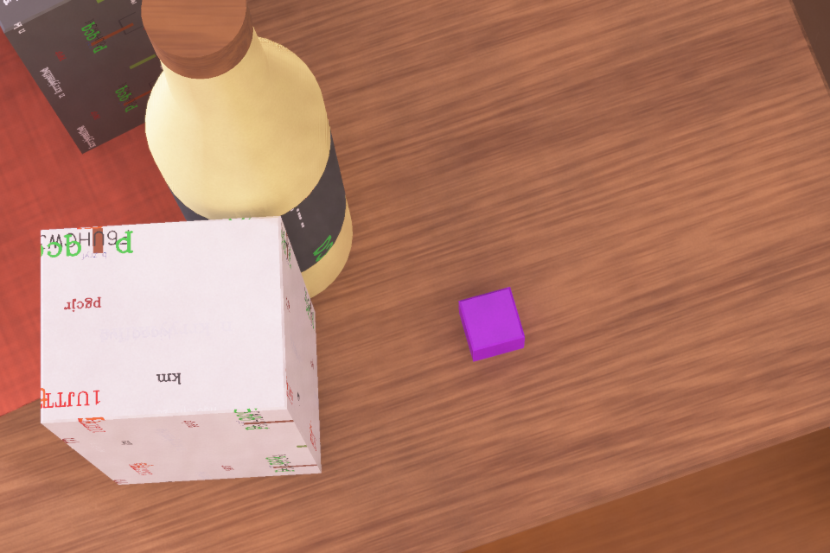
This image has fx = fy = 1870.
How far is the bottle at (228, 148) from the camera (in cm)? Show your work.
Actual span ≈ 5.8 cm
Edges: (157, 165), (328, 125)
Span in the image = √((328 - 157)² + (165 - 125)²) = 176 px
Depth = focal length · actual span / span in the image = 1870 · 5.8 / 176 = 61.6 cm
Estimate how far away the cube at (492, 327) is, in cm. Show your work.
Actual span ≈ 2.5 cm
Edges: (483, 293), (500, 353)
Span in the image = √((500 - 483)² + (353 - 293)²) = 62 px
Depth = focal length · actual span / span in the image = 1870 · 2.5 / 62 = 75.4 cm
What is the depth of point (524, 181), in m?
0.757
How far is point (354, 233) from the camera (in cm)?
75.3
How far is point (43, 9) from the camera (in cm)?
63.9
